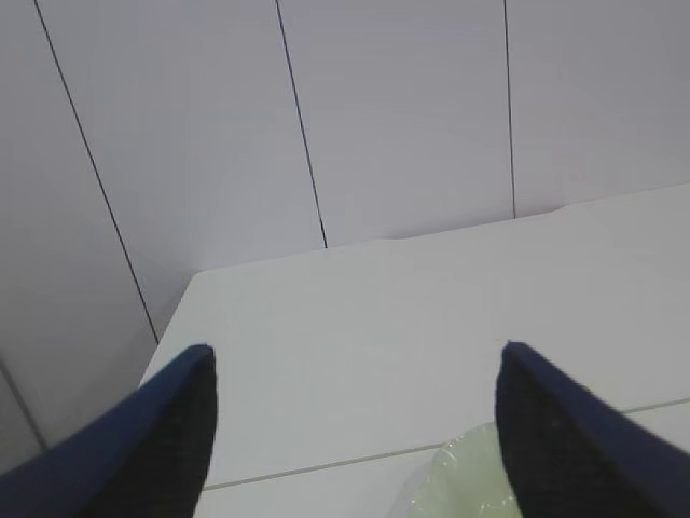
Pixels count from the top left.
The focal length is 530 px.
**Question:** Estimate the distance from the camera to the surface at x=263, y=274.
**Answer:** 103.9 centimeters.

**Question:** How far off is the surface at x=327, y=134 from whoever took this picture?
**Answer:** 101.5 centimeters.

**Question:** Is the camera more than 20 centimeters away from the surface at x=554, y=437? Return a boolean.
**Answer:** False

